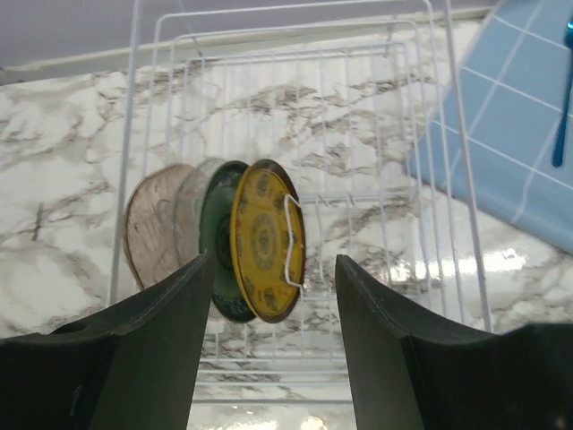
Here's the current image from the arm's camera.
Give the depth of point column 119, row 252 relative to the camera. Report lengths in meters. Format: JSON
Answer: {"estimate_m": 0.416}
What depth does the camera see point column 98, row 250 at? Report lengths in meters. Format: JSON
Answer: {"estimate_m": 0.421}
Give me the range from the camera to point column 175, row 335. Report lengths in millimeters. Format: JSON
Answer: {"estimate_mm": 98}
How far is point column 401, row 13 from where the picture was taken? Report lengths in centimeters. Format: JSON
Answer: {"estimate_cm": 45.3}
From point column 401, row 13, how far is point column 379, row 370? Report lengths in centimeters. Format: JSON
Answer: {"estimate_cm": 49.8}
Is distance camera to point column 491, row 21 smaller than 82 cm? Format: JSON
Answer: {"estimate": true}
